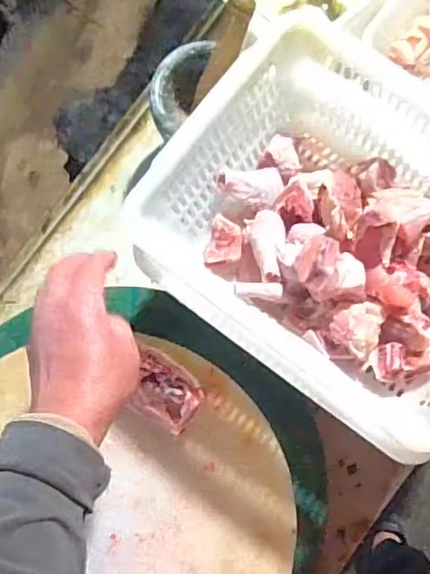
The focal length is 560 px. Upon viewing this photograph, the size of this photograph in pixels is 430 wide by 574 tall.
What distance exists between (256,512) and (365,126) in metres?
0.399

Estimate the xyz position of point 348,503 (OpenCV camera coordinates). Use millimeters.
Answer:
(162, 262, 630)

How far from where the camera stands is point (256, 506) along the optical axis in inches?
21.87

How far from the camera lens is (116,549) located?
22.84 inches

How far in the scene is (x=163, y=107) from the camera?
680 mm

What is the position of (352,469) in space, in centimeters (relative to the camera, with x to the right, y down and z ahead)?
(16.8, 22.3, 64.4)

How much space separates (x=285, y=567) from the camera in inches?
20.98

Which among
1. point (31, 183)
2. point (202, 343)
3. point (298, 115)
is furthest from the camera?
point (31, 183)

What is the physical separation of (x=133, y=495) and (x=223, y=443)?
0.378 ft

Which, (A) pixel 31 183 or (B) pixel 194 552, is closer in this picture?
(B) pixel 194 552

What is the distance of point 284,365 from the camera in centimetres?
48.9

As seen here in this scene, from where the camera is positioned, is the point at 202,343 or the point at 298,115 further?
the point at 202,343

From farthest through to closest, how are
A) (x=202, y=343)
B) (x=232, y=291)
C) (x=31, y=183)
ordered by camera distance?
(x=31, y=183) > (x=202, y=343) > (x=232, y=291)

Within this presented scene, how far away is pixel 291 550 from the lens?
0.538 m

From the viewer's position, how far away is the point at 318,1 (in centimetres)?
79.4

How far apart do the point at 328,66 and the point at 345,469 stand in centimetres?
43.1

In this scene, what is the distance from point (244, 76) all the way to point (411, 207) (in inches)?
7.24

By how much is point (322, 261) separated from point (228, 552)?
32.0 cm

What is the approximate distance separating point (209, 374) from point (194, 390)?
0.117 feet

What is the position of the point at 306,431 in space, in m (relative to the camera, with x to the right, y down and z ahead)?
(0.109, 0.173, 0.639)

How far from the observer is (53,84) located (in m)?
2.042

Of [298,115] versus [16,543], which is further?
[298,115]

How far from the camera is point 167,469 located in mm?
586
